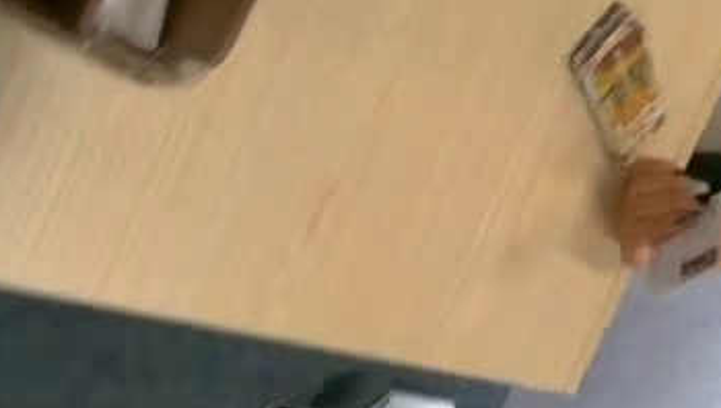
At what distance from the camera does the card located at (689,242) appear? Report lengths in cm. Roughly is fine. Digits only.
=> 61
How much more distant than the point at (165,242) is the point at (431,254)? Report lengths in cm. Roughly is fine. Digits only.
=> 10
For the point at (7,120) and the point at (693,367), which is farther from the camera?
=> point at (693,367)
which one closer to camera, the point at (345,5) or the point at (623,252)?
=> point at (345,5)
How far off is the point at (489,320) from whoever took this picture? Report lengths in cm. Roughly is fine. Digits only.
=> 60
